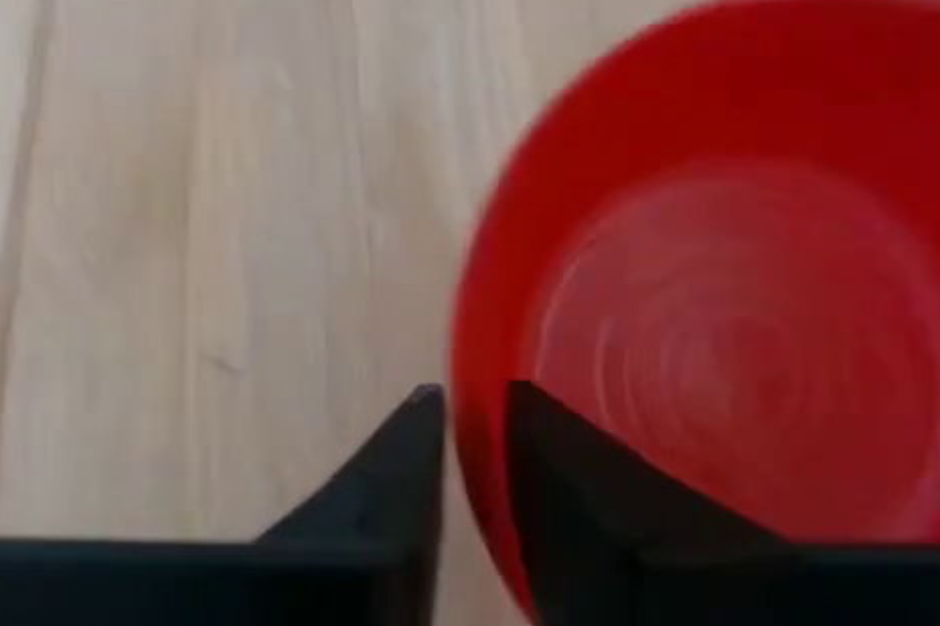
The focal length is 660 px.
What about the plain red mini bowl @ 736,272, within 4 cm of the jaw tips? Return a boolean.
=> False
